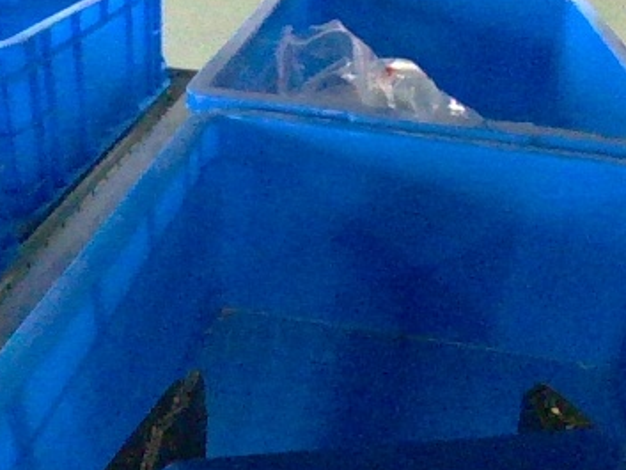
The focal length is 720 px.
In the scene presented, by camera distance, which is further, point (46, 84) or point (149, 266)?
point (46, 84)

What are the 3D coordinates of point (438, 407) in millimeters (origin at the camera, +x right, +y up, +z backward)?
(82, -112, -464)

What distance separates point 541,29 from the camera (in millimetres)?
856

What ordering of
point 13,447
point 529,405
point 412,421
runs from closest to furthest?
point 529,405 < point 13,447 < point 412,421

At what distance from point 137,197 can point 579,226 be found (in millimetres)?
278

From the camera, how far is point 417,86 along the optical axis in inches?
31.19

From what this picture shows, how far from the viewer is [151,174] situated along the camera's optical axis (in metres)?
0.381

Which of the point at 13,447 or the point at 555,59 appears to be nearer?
the point at 13,447

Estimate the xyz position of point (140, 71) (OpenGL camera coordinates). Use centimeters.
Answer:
(-20.8, 19.7, -86.6)

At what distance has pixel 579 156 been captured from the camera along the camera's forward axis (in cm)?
44.6

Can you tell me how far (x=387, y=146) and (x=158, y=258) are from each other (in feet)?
0.545

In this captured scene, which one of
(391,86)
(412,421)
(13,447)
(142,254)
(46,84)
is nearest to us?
(13,447)

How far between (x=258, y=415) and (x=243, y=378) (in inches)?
1.34

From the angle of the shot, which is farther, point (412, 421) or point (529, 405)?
point (412, 421)

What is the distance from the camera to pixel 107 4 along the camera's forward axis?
0.733 m

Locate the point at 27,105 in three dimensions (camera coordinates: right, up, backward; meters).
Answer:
(-0.240, 0.109, -0.599)

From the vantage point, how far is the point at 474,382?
483mm

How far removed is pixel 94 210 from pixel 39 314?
427mm

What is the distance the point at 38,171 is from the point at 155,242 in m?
0.315

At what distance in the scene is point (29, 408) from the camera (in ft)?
0.827

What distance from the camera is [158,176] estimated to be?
1.249 ft

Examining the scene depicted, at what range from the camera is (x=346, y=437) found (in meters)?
0.441
